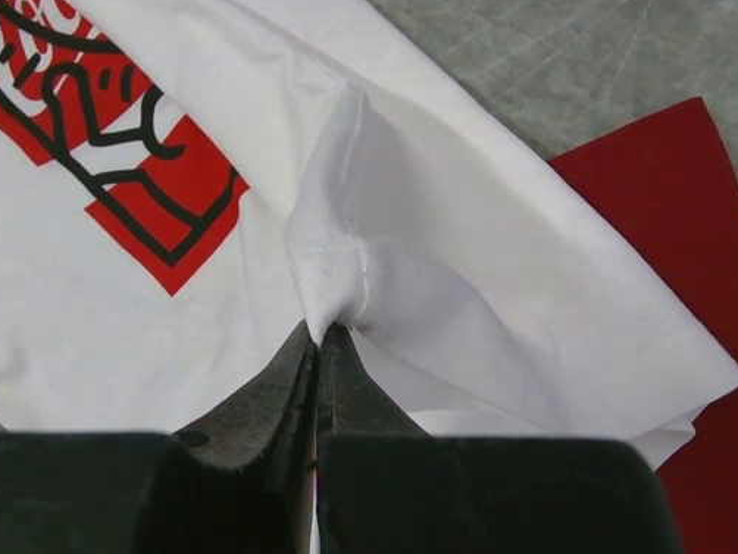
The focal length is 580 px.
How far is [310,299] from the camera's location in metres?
0.149

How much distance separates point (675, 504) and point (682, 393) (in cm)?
5.4

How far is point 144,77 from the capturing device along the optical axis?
28.6 centimetres

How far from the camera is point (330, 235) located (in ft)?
0.579

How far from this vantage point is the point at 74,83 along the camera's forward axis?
29.1cm

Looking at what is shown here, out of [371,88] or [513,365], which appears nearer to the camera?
[513,365]

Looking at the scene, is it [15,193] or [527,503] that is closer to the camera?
[527,503]

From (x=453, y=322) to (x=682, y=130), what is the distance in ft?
0.413

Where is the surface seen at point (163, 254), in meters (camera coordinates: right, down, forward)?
(-0.104, -0.011, 0.289)

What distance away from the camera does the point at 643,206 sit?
0.790 ft

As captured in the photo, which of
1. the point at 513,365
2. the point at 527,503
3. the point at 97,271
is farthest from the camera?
the point at 97,271

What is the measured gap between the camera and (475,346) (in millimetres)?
224

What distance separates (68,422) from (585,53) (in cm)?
31.7

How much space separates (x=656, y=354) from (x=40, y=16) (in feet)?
1.104

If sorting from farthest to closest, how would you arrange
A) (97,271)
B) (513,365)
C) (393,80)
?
(97,271) → (393,80) → (513,365)

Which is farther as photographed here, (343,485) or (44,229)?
(44,229)

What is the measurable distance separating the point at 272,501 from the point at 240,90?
0.232m

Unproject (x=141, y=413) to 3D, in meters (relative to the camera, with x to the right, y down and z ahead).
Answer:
(-0.118, 0.071, 0.295)

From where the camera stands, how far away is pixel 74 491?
0.031 meters

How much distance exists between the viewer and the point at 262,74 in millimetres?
252

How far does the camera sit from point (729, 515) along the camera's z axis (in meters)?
0.246

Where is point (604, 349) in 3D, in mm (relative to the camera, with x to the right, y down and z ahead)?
(95, 29, 237)

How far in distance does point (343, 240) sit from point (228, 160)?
0.116m
